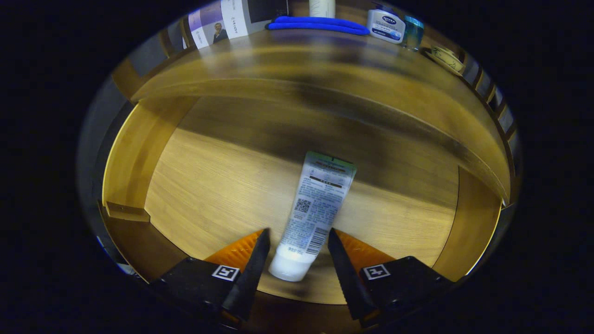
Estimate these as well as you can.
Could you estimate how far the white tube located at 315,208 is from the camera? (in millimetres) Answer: 138 millimeters.
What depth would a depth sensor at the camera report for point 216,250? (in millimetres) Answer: 140 millimeters.
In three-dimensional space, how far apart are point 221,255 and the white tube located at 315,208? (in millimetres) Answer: 94 millimeters.
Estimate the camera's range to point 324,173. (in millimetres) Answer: 147 millimeters.
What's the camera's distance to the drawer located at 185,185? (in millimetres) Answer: 164 millimeters.
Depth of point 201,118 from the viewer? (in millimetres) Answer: 193 millimeters.
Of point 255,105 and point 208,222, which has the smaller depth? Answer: Point 208,222.
